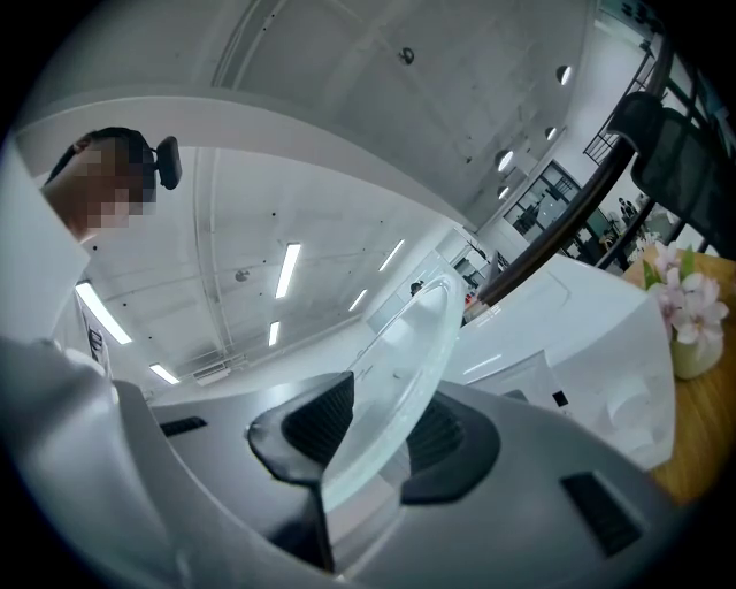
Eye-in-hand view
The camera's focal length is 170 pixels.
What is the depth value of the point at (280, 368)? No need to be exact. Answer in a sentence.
The range from the camera to the point at (280, 368) is 13 ft.
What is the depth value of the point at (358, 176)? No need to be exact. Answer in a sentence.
The range from the camera to the point at (358, 176) is 4 ft.
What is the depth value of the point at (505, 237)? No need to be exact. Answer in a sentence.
The range from the camera to the point at (505, 237) is 15 ft.
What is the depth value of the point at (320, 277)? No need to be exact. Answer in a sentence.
The range from the camera to the point at (320, 277) is 12 ft.
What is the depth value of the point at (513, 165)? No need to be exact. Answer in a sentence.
The range from the camera to the point at (513, 165) is 10 ft.
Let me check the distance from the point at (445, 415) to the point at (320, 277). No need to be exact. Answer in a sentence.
The segment joining the point at (445, 415) and the point at (320, 277) has a length of 13 ft.
